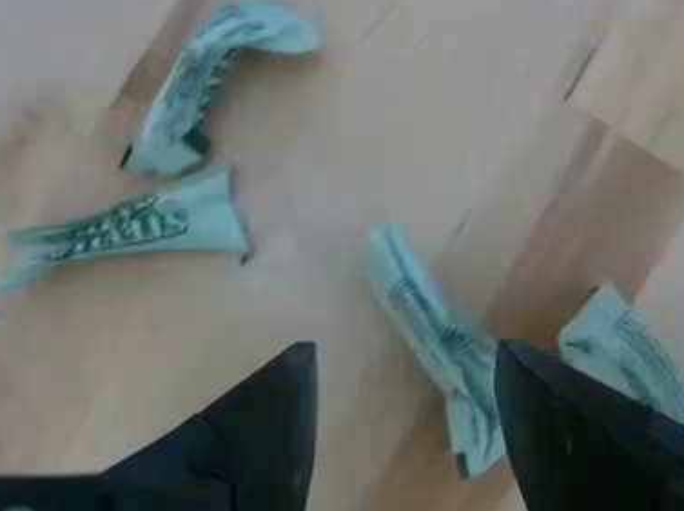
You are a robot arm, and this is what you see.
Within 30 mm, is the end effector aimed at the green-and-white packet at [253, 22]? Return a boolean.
false
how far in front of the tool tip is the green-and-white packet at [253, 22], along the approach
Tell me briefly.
Around 50 mm forward.
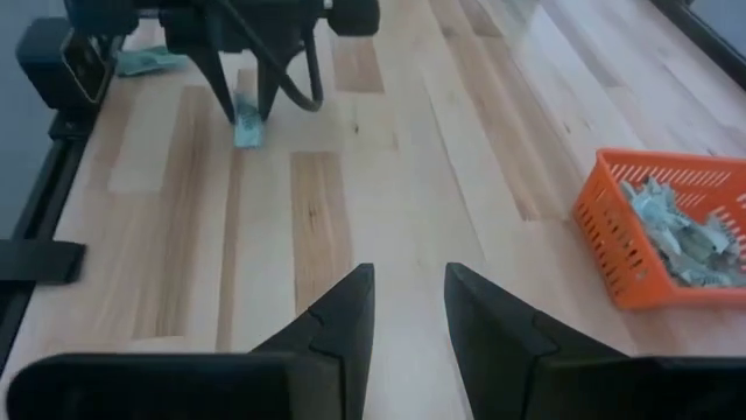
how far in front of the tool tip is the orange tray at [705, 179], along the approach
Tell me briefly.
Around 198 mm forward.
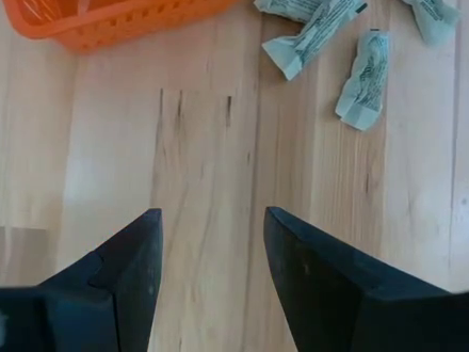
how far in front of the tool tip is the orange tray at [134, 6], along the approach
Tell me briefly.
Around 43 mm forward.
